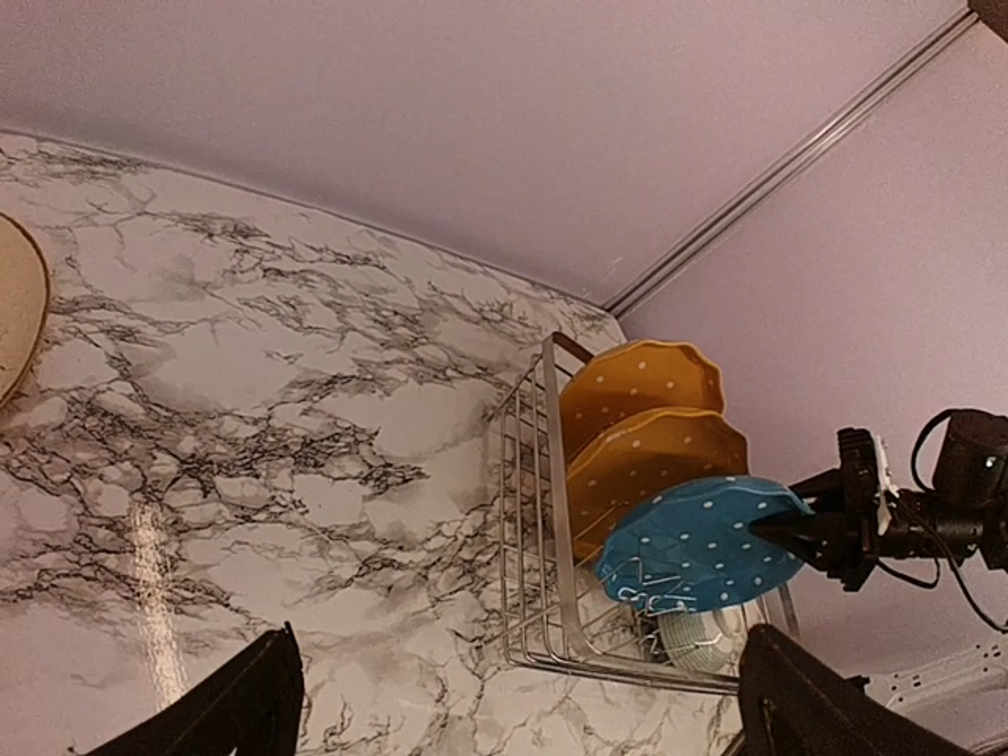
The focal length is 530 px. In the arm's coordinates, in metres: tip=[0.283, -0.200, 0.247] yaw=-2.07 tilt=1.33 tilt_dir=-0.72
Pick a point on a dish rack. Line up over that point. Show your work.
Dish rack: pixel (578, 644)
Where the gripper would land: (224, 731)
Offset right in the image: about 0.169 m
Offset up in the image: about 0.077 m
Image right, in the arm's axes = (cos(yaw), sin(yaw)) = (cos(-2.07), sin(-2.07)) = (-0.479, -0.878)
Image up, in the arm's axes = (-sin(yaw), cos(yaw)) = (0.878, -0.479)
Move = offset right * image right + offset up * image up = 0.169 * (-0.479, -0.878) + 0.077 * (0.878, -0.479) = (-0.013, -0.185) m
New position = tip + move = (0.283, -0.200) + (-0.013, -0.185) = (0.270, -0.385) m
Distance to move = sqrt((-0.013)^2 + (-0.185)^2) = 0.185 m
Lined up to begin with (within 0.02 m)? 0.185 >= 0.02, so no
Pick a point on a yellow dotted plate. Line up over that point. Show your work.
Yellow dotted plate: pixel (667, 448)
Where the gripper would land: (224, 731)
Offset right in the image: about 0.264 m
Offset up in the image: about 0.264 m
Image right, in the arm's axes = (cos(yaw), sin(yaw)) = (cos(-2.07), sin(-2.07)) = (-0.479, -0.878)
Image up, in the arm's axes = (-sin(yaw), cos(yaw)) = (0.878, -0.479)
Move = offset right * image right + offset up * image up = 0.264 * (-0.479, -0.878) + 0.264 * (0.878, -0.479) = (0.105, -0.358) m
New position = tip + move = (0.283, -0.200) + (0.105, -0.358) = (0.388, -0.558) m
Distance to move = sqrt(0.105^2 + (-0.358)^2) = 0.373 m
Lined up to begin with (within 0.02 m)? 0.373 >= 0.02, so no
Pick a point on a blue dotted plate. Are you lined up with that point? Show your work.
Blue dotted plate: pixel (684, 552)
Where the gripper would land: (224, 731)
Offset right in the image: about 0.289 m
Offset up in the image: about 0.176 m
Image right, in the arm's axes = (cos(yaw), sin(yaw)) = (cos(-2.07), sin(-2.07)) = (-0.479, -0.878)
Image up, in the arm's axes = (-sin(yaw), cos(yaw)) = (0.878, -0.479)
Move = offset right * image right + offset up * image up = 0.289 * (-0.479, -0.878) + 0.176 * (0.878, -0.479) = (0.016, -0.338) m
New position = tip + move = (0.283, -0.200) + (0.016, -0.338) = (0.299, -0.538) m
Distance to move = sqrt(0.016^2 + (-0.338)^2) = 0.338 m
Lined up (within 0.02 m)? 0.338 >= 0.02, so no
